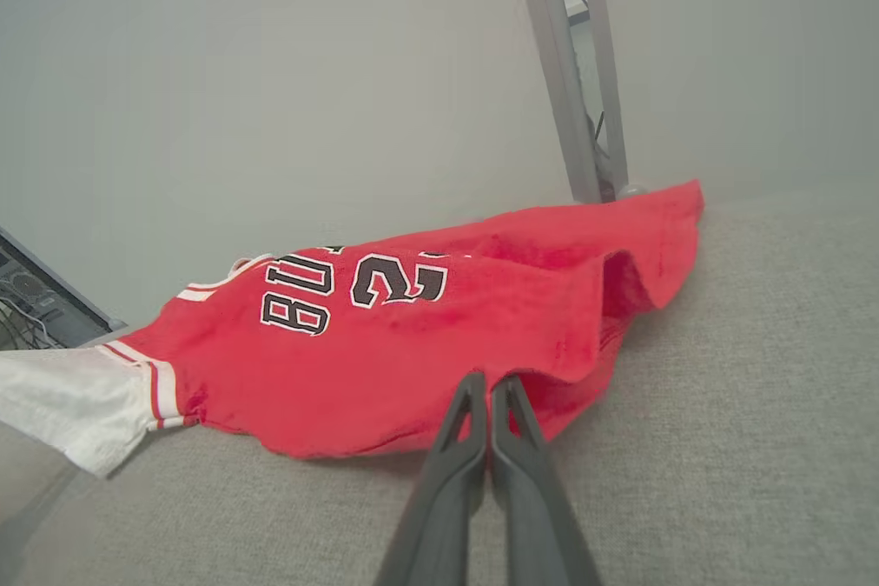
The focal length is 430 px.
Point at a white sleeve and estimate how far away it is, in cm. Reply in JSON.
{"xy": [69, 396], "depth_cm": 23.8}
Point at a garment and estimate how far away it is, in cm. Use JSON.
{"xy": [312, 353], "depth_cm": 26.0}
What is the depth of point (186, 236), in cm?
69.1
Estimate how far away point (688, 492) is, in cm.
14.1
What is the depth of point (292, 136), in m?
0.54
